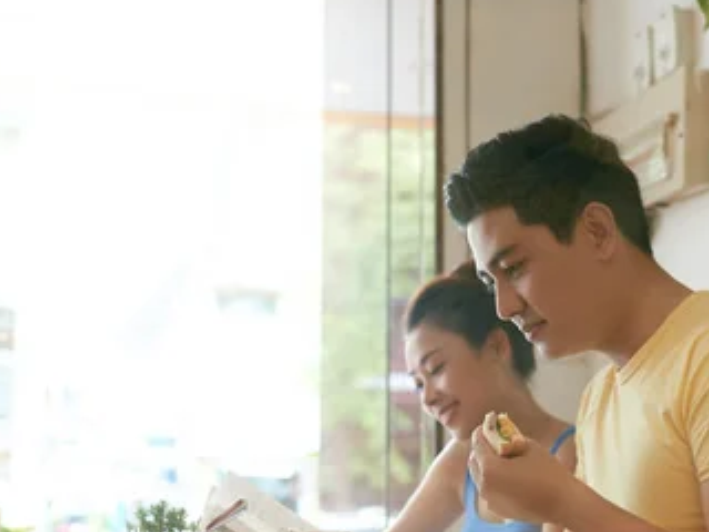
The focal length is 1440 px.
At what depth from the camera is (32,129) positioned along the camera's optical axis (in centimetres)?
331

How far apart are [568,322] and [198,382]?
1824 millimetres

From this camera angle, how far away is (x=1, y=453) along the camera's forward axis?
3.21m

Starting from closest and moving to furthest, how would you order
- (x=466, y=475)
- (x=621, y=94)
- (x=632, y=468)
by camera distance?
(x=632, y=468) → (x=466, y=475) → (x=621, y=94)

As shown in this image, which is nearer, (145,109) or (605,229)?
(605,229)

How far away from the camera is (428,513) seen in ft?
7.67

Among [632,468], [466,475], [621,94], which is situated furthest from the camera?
[621,94]

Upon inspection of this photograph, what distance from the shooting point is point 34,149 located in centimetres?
331

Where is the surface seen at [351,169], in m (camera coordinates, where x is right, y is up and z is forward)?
(-0.01, 0.22, 3.30)

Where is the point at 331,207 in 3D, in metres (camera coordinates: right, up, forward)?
(-0.05, 0.13, 3.31)

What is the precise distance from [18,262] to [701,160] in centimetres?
158

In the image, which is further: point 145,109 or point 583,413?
point 145,109

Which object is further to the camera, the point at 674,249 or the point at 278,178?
the point at 278,178

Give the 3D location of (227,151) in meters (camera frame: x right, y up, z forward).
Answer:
(-0.30, 0.27, 3.40)

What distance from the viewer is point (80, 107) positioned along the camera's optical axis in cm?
335

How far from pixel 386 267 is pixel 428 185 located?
21cm

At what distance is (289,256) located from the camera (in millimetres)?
3405

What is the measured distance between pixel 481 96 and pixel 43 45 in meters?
1.00

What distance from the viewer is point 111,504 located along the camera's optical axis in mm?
3233

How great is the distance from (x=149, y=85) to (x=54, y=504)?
3.21 feet

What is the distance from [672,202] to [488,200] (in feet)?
3.46

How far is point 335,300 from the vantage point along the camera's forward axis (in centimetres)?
326

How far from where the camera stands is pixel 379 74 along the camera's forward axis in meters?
3.31
